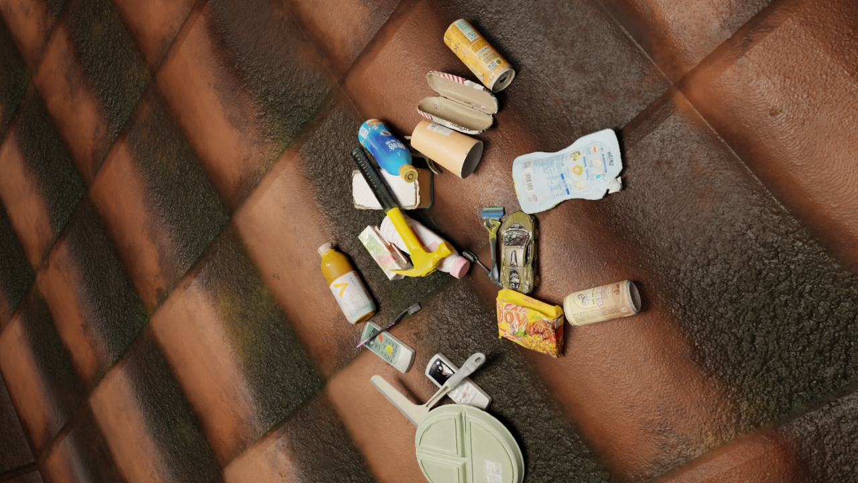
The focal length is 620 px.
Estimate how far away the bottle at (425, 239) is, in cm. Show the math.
Endpoints: (382, 221), (469, 268)
Actual size ≈ 19.7 cm
Apparent size = √((469 - 382)² + (268 - 221)²) = 99 px
Distance from the camera = focal length × actual size / apparent size = 620 × 19.7 / 99 = 123.4 cm
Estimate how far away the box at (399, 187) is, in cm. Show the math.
Endpoints: (352, 190), (433, 188)
Actual size ≈ 16.6 cm
Apparent size = √((433 - 352)² + (190 - 188)²) = 81 px
Distance from the camera = focal length × actual size / apparent size = 620 × 16.6 / 81 = 127.1 cm
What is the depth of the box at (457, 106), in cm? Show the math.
Endpoints: (420, 100), (492, 125)
Actual size ≈ 14.2 cm
Apparent size = √((492 - 420)² + (125 - 100)²) = 76 px
Distance from the camera = focal length × actual size / apparent size = 620 × 14.2 / 76 = 115.8 cm
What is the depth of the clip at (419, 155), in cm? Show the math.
Endpoints: (403, 136), (438, 174)
Actual size ≈ 10.3 cm
Apparent size = √((438 - 403)² + (174 - 136)²) = 52 px
Distance from the camera = focal length × actual size / apparent size = 620 × 10.3 / 52 = 122.8 cm
